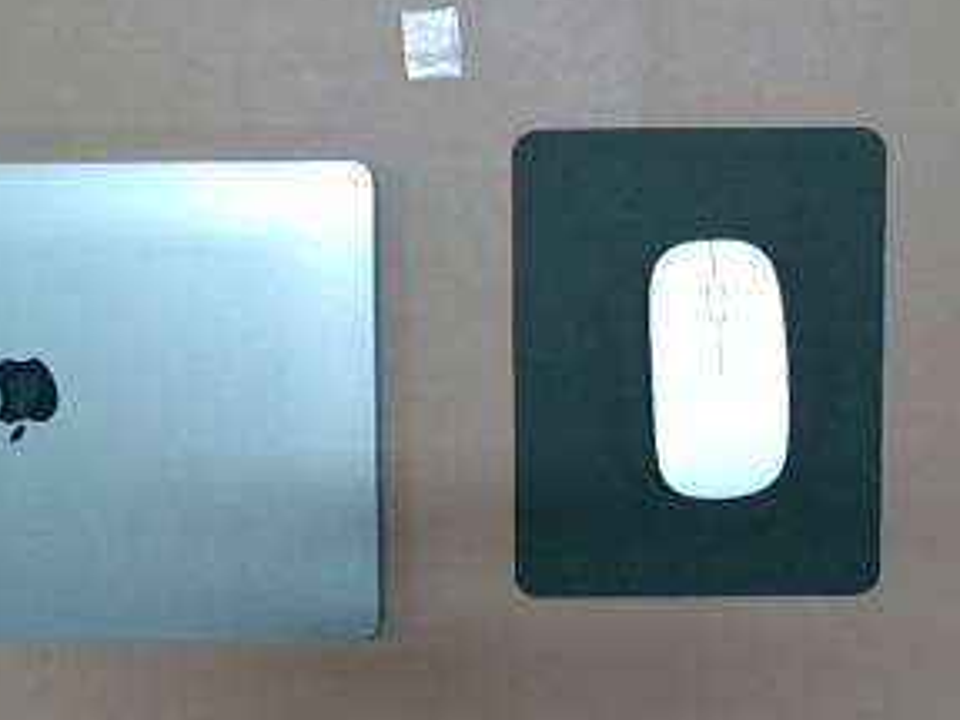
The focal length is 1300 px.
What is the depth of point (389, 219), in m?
0.568
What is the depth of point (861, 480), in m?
0.574
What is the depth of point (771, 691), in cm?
58.3
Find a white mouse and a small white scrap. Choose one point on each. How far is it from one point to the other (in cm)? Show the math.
White mouse: at (717, 313), depth ≈ 56.8 cm
Small white scrap: at (426, 28), depth ≈ 56.1 cm
Difference in the image plane ≈ 17.7 cm
Depth difference = 56.8 - 56.1 = 0.7 cm
Total distance = sqrt(difference in the image plane^2 + depth difference^2) = sqrt(17.7^2 + 0.7^2) = 17.7 cm
